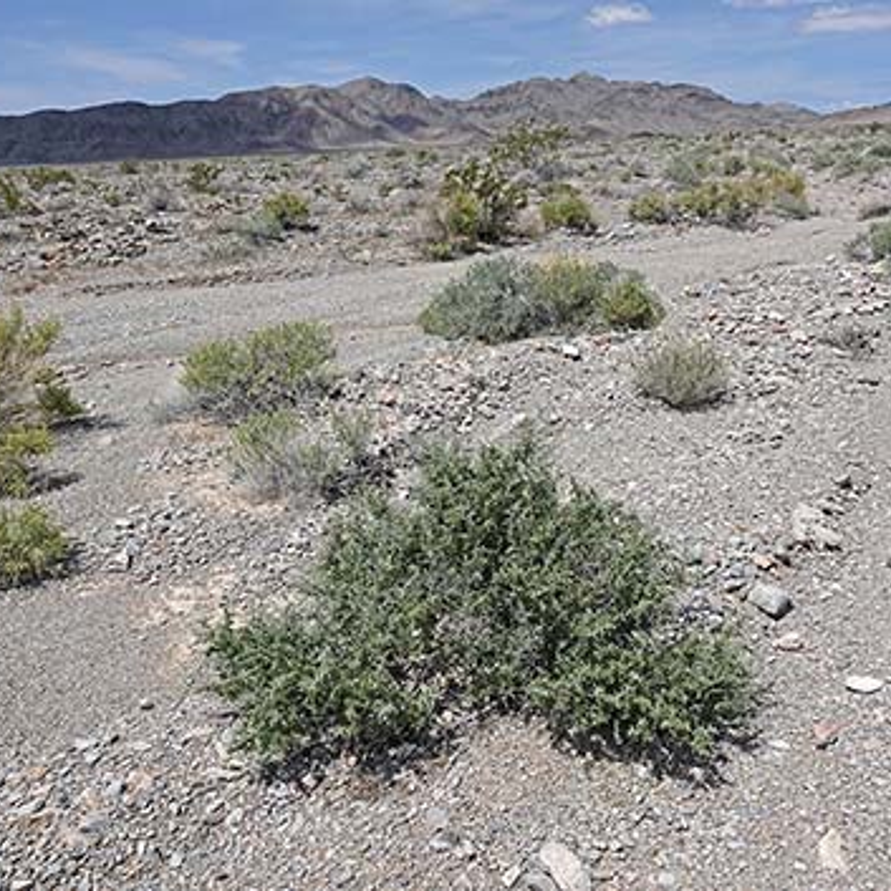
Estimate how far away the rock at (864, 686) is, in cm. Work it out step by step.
Edge pixels: (843, 684), (884, 686)
True size ≈ 20.5 cm
Size in the image = √((884 − 843)² + (686 − 684)²) = 41 px
Focal length ≈ 1050 px
Distance = focal length × true size / size in the image = 1050 × 20.5 / 41 = 525.0 cm
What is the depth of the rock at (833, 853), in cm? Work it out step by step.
Edge pixels: (832, 829), (832, 871)
True size ≈ 17.2 cm
Size in the image = 871 − 829 = 42 px
Distance = focal length × true size / size in the image = 1050 × 17.2 / 42 = 430.0 cm
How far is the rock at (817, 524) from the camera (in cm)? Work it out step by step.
Edge pixels: (793, 537), (843, 537)
True size ≈ 32.2 cm
Size in the image = 843 − 793 = 50 px
Distance = focal length × true size / size in the image = 1050 × 32.2 / 50 = 676.2 cm
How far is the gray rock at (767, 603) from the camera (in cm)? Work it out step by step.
Edge pixels: (752, 585), (788, 613)
True size ≈ 25.7 cm
Size in the image = √((788 − 752)² + (613 − 585)²) = 46 px
Distance = focal length × true size / size in the image = 1050 × 25.7 / 46 = 586.6 cm
